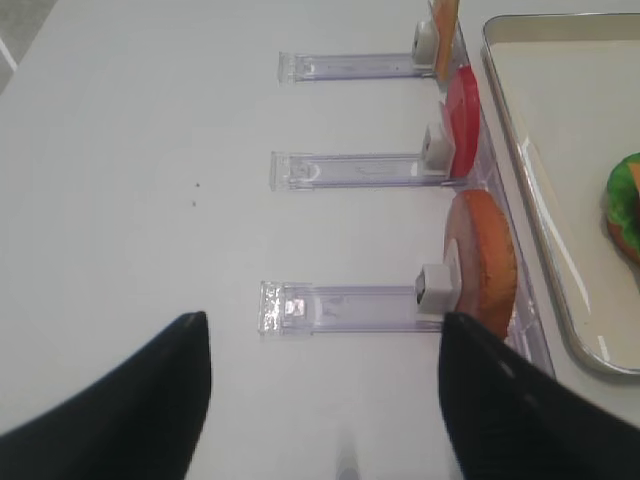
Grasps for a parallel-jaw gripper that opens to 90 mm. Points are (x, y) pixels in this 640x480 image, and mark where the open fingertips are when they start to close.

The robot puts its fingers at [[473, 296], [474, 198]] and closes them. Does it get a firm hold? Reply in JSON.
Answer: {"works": false, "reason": "finger_hits_object"}

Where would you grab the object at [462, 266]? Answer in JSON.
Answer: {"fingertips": [[432, 256], [525, 255]]}

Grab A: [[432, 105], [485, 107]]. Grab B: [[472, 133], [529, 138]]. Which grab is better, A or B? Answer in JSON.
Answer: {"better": "A", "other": "finger_hits_object"}

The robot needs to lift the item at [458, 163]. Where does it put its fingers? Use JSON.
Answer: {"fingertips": [[438, 120], [485, 125]]}

